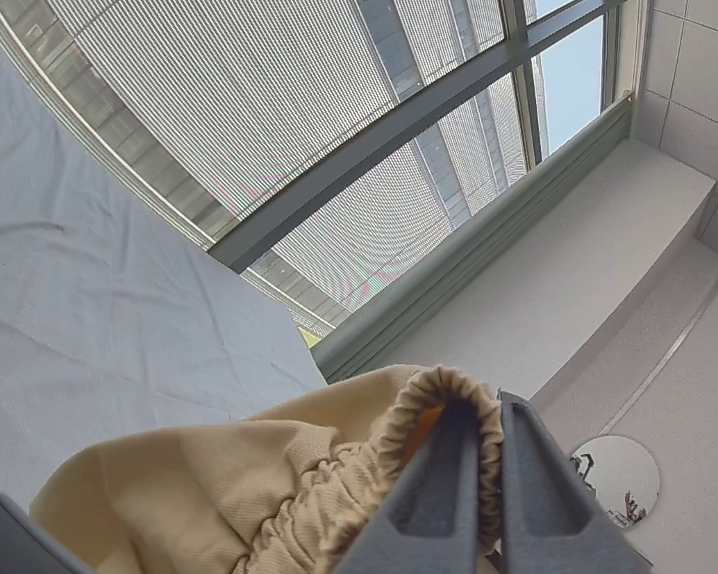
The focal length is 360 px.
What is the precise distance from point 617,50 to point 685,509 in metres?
3.215

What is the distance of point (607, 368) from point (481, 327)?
3.642ft

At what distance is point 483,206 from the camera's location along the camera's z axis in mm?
2039

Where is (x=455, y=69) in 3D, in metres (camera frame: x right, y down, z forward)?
(0.392, -0.990, 1.406)

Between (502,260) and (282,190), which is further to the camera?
(502,260)

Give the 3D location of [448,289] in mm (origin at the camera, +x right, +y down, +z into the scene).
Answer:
(511, 19, 2078)

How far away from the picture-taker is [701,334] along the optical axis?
6.169 ft

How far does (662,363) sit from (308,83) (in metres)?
2.796

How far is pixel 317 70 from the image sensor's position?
3.890ft

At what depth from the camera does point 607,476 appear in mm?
1911

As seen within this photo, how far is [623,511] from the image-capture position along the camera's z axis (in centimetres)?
177.3

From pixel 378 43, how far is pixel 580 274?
1.695m

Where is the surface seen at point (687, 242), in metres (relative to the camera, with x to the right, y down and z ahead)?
(2.541, -0.242, 2.043)

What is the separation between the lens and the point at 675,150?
176.3 cm

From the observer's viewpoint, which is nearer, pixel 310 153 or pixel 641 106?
pixel 310 153

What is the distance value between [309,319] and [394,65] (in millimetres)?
1266

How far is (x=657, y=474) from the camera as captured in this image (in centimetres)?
175.4

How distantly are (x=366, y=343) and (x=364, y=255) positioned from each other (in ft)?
1.661

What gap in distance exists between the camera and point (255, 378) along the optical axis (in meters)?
1.039

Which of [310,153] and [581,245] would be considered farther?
[581,245]

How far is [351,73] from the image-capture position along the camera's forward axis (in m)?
1.244
